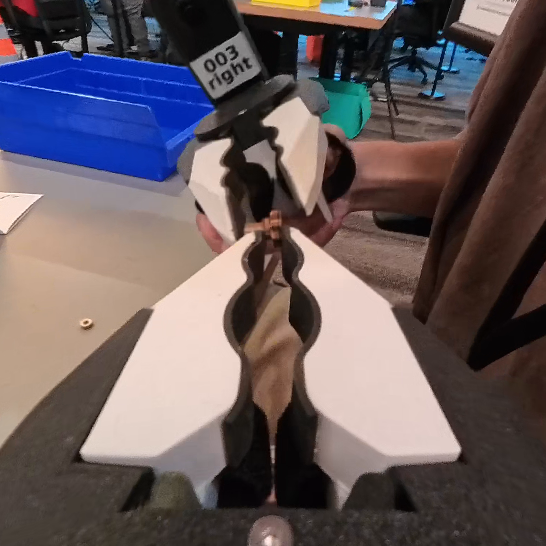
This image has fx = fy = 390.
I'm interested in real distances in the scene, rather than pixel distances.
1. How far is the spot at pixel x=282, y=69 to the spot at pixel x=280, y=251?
I'd say 1.902 metres.
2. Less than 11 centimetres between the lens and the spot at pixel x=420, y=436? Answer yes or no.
yes
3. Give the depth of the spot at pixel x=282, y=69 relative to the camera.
I'd estimate 1.790 metres.
